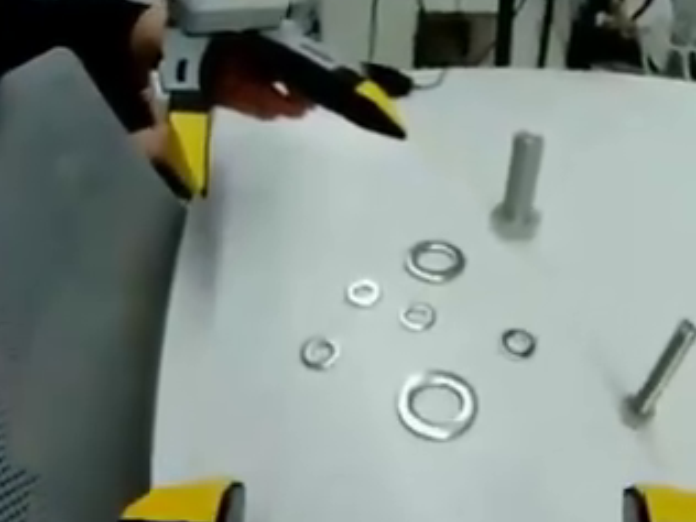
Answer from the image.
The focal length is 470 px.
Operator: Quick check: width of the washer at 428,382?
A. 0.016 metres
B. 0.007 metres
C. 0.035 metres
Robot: C
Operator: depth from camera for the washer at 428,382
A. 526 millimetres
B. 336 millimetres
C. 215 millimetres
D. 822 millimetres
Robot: C
